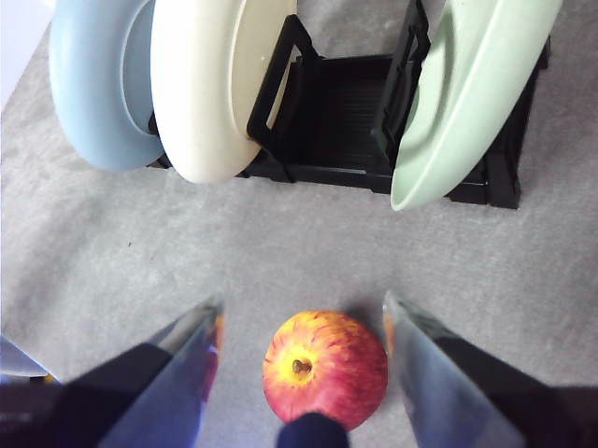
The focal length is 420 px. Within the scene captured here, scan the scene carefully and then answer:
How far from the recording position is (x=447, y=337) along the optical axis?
0.101 meters

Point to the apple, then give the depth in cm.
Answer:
[326, 369], 23.1 cm

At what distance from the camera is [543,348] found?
239mm

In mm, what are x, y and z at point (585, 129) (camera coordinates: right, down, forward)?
(176, -59, 267)

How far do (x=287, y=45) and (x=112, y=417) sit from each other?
1.025 ft

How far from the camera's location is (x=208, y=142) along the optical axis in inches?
10.42

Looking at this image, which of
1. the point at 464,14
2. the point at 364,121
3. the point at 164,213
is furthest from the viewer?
the point at 164,213

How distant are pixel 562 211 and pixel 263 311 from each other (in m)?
0.220

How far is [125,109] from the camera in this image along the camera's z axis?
1.067 ft

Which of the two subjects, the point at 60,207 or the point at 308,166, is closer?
the point at 308,166

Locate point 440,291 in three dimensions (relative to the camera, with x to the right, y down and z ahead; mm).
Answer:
(88, 45, 277)

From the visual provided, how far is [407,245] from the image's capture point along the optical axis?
0.299m

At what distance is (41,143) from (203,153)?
0.498 metres

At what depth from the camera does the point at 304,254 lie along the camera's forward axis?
0.338 metres

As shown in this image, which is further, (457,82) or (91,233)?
(91,233)

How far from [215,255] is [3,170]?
19.79 inches

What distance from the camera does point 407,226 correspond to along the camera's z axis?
11.97 inches

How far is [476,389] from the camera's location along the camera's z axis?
0.080 m
